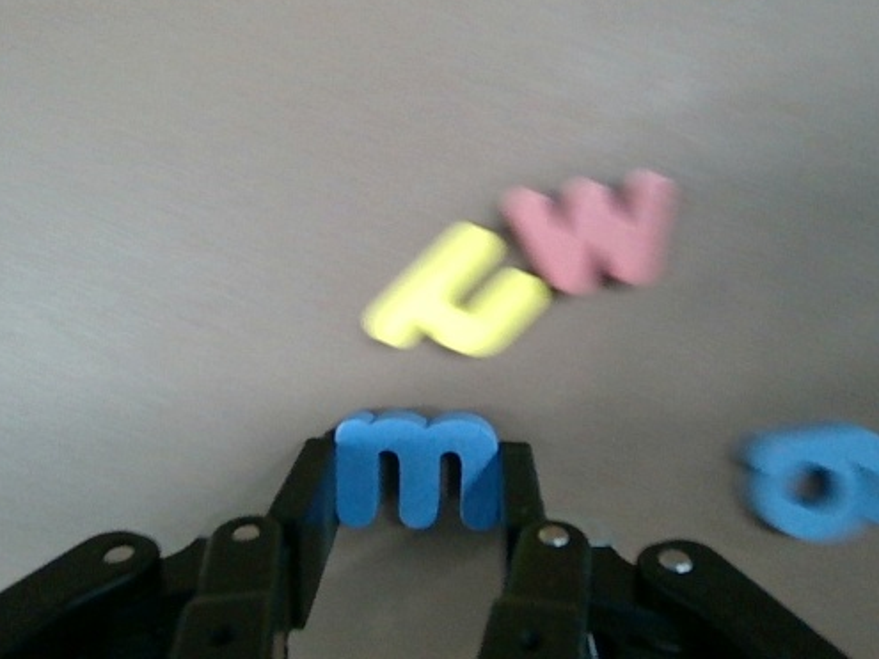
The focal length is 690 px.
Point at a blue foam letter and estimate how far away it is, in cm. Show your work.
Pixel: (405, 436)
Endpoints: (416, 528), (419, 416)
Size in pixels = sqrt((419 - 416)^2 + (528 - 416)^2) = 112 px
True size: about 2.5 cm
Depth = focal length * true size / size in pixels = 690 * 2.5 / 112 = 15.4 cm
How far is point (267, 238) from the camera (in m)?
0.160
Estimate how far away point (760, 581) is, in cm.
15.9
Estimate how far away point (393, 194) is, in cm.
16.1
